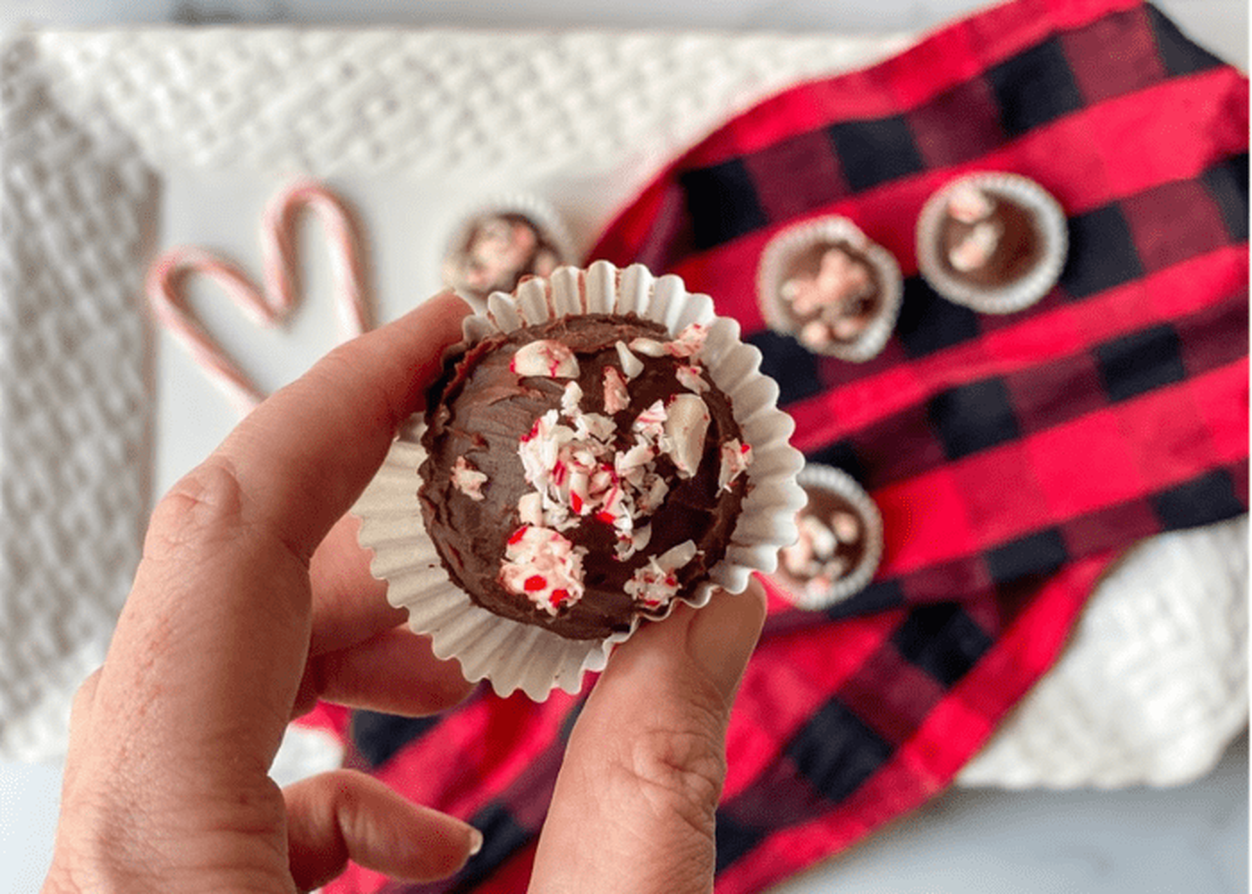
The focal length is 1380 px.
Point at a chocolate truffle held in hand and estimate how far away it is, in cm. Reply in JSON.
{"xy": [582, 476], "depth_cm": 14.3}
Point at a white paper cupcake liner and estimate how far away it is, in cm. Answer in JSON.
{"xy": [528, 640], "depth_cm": 16.8}
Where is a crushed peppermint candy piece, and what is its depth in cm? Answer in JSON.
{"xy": [542, 569], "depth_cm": 14.7}
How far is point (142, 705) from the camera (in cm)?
13.6
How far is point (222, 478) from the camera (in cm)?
14.8
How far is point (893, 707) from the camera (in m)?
0.241
